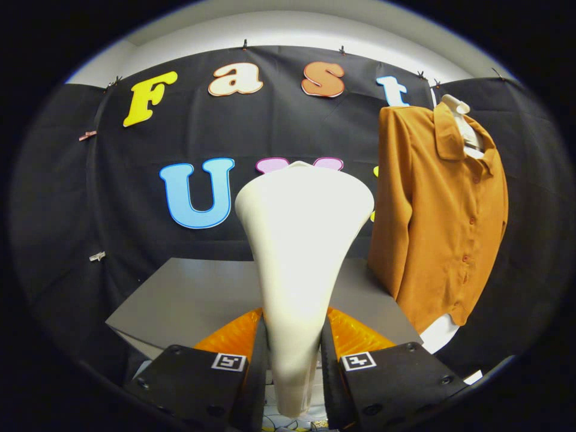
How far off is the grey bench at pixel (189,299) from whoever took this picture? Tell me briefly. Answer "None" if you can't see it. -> Maybe 31.4 cm.
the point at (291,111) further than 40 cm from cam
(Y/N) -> Y.
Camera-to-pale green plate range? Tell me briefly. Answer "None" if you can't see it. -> None
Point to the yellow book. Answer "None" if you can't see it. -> None
